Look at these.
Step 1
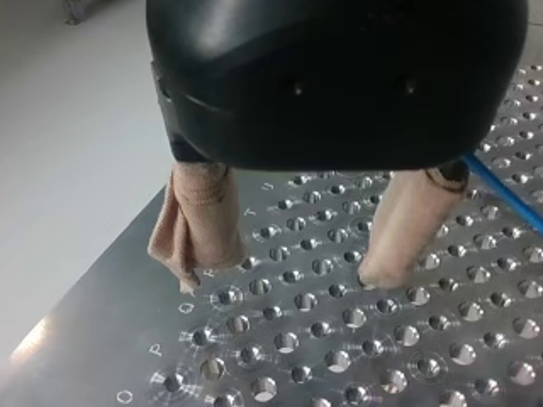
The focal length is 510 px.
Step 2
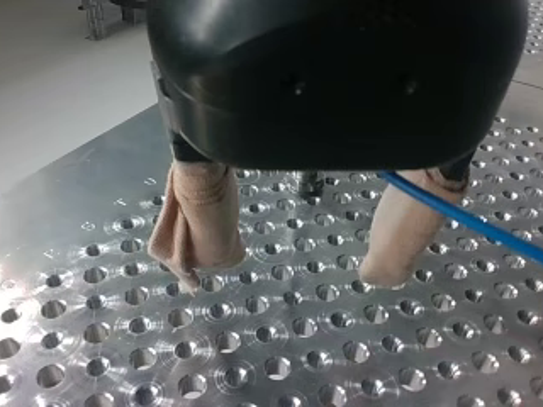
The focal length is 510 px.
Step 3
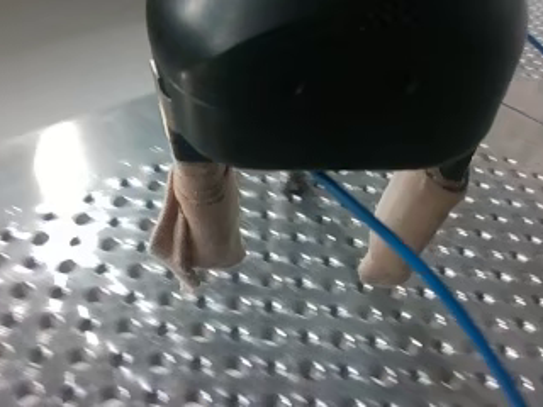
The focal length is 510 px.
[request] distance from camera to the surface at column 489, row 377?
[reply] 205 mm
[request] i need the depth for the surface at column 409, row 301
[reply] 228 mm
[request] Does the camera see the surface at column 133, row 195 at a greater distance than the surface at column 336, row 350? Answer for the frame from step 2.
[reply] Yes
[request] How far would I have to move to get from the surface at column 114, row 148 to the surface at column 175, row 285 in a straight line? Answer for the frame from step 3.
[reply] 101 mm
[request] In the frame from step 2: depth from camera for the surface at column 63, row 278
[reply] 198 mm
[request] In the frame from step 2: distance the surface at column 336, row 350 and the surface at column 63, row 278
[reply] 107 mm
